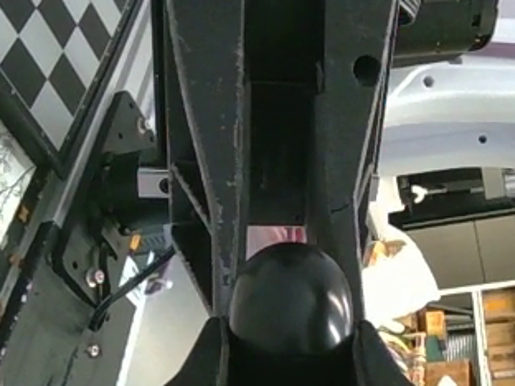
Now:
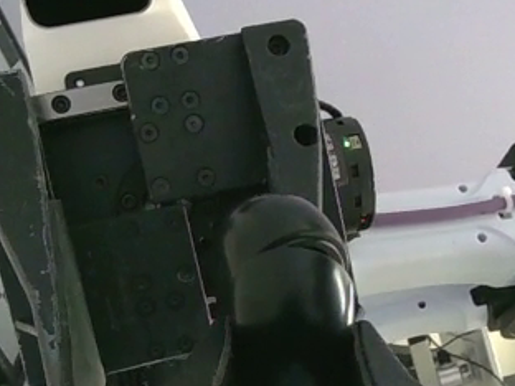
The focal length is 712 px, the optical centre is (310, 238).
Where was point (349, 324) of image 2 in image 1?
moved
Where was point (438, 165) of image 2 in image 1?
out of view
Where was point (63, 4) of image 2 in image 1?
moved
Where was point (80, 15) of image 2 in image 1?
out of view
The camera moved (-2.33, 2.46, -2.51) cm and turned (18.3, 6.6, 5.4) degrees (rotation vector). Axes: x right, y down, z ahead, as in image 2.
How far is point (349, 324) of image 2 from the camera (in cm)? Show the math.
Same point in image 1: it moved, so can't triangulate
Depth by eye ≈ 13.5 cm
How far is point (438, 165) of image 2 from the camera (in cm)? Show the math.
Same point in image 1: out of view, so can't triangulate
Depth by eye ≈ 83.9 cm
